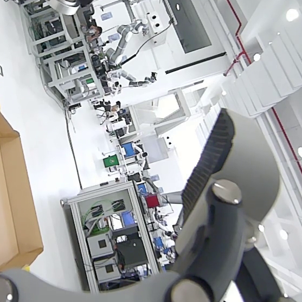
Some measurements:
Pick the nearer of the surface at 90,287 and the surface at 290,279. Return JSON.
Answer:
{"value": "surface at 90,287"}
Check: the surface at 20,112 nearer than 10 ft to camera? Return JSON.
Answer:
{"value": true}
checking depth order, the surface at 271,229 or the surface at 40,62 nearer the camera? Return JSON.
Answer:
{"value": "surface at 40,62"}
